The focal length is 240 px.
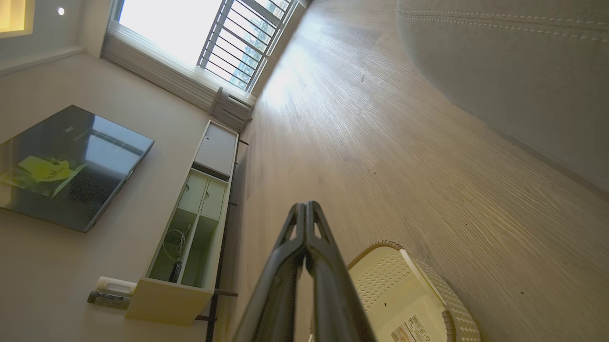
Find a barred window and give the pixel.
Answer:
(228, 42)

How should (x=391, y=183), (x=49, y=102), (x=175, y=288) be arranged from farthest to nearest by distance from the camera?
(x=49, y=102) → (x=175, y=288) → (x=391, y=183)

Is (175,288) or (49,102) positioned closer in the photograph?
(175,288)

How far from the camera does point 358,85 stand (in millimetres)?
1086

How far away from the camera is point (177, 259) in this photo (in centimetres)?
140.7

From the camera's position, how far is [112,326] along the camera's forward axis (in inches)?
46.22

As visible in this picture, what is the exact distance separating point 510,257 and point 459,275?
0.096 m

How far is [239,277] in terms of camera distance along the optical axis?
1444 millimetres

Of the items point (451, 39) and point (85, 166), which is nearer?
point (451, 39)

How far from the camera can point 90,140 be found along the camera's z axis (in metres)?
1.876

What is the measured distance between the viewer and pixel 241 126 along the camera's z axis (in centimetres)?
346.0

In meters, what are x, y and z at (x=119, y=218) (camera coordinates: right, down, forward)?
(-1.298, 0.345, 1.624)

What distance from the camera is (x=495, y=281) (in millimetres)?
395

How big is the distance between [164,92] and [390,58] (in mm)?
3360

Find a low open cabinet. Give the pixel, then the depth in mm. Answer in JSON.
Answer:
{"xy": [190, 228], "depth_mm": 1590}

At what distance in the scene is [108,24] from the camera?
3028 mm

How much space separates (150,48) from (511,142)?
4107 millimetres

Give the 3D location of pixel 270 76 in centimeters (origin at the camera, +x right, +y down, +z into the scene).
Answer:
(-49.5, -137.3, 345.4)

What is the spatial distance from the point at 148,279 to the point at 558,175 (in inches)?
57.60

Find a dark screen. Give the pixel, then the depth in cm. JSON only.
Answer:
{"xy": [71, 166], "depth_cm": 162.1}
